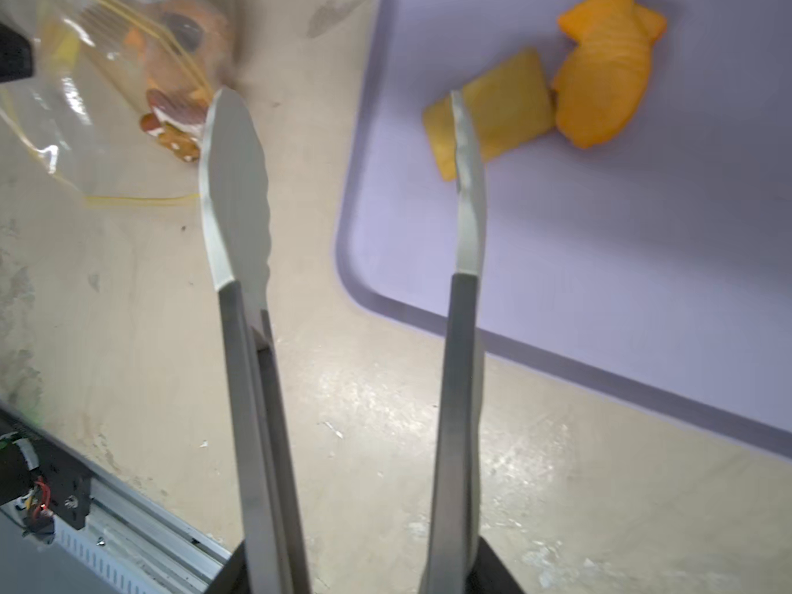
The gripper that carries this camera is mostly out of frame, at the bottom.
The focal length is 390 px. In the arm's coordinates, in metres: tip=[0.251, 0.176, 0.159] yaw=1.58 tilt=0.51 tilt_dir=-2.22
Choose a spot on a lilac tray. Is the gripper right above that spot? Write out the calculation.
Lilac tray: at (704, 277)
Where the gripper would land: (367, 564)
Gap right in the picture ≈ 0.101 m
Gap up in the picture ≈ 0.065 m
Picture right, in the arm's axes = (cos(yaw), sin(yaw)) = (cos(1.58), sin(1.58)) = (-0.009, 1.000)
Picture up, in the arm's axes = (-sin(yaw), cos(yaw)) = (-1.000, -0.009)
Move = gap right × picture right + gap up × picture up = 0.101 × (-0.009, 1.000) + 0.065 × (-1.000, -0.009) = (-0.066, 0.100) m
Goal = tip + move = (0.251, 0.176) + (-0.066, 0.100) = (0.185, 0.276) m
Length of the move = √((-0.066)² + 0.100²) = 0.120 m
Lined up (within 0.02 m)? 0.120 ≥ 0.02, so no
